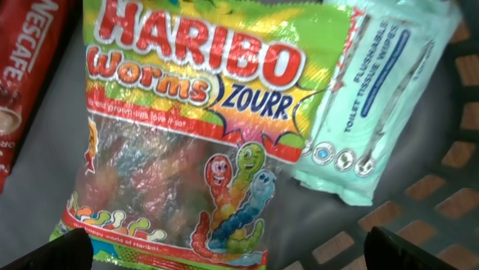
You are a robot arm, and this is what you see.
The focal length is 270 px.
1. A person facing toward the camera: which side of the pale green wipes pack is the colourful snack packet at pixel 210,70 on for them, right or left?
right
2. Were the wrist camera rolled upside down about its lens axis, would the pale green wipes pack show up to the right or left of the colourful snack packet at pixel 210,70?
left
